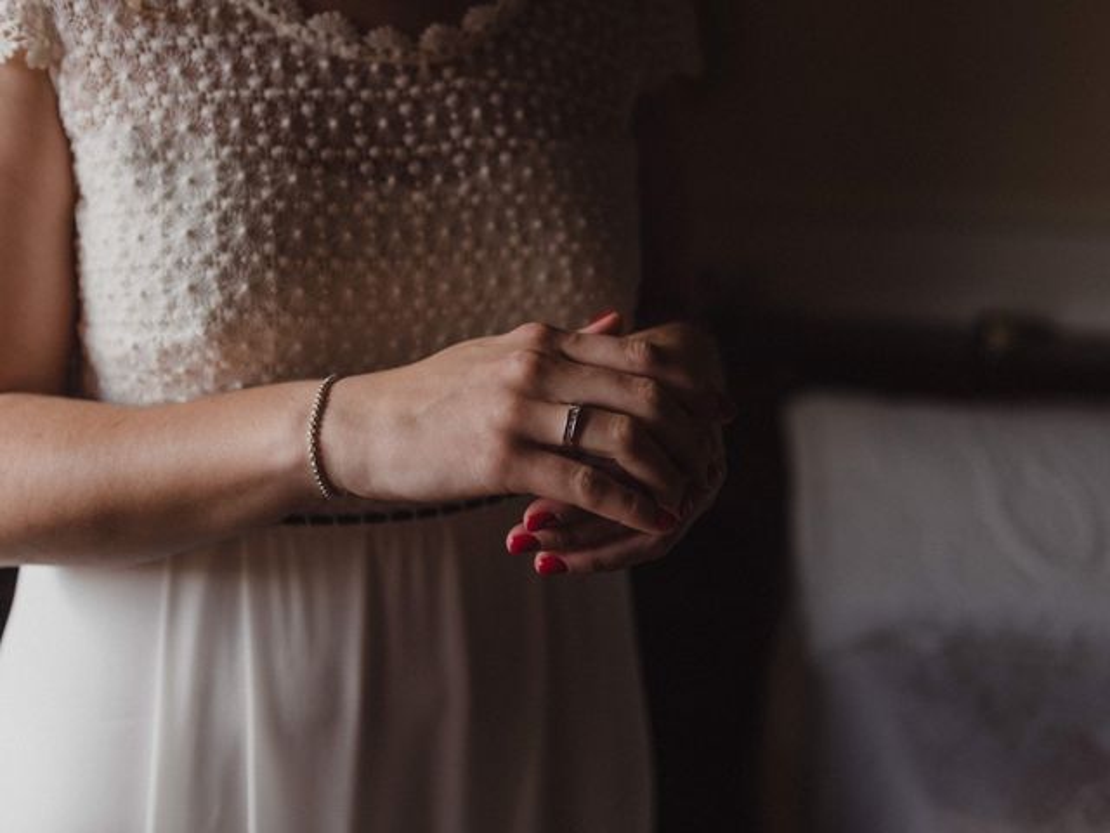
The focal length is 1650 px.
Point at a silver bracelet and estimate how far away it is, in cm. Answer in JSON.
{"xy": [314, 439], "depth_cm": 73.1}
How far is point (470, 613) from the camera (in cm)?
90.6
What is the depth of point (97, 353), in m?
0.82
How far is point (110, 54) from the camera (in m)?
0.76
